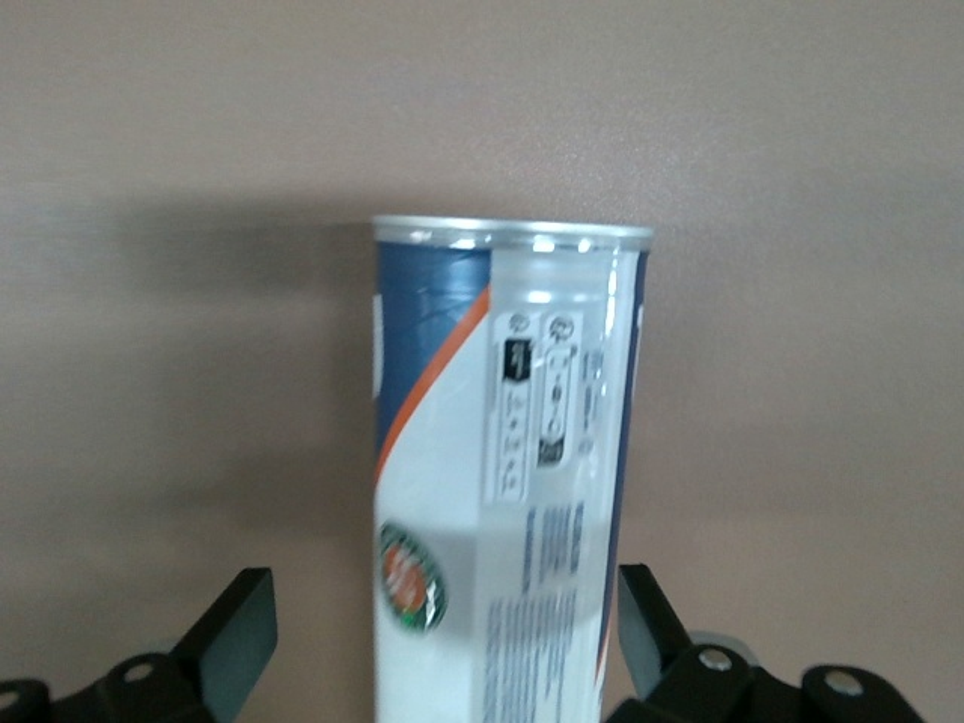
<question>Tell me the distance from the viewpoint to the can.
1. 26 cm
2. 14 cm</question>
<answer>2.</answer>
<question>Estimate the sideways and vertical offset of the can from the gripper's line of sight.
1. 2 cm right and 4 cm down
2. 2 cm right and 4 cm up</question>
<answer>2.</answer>
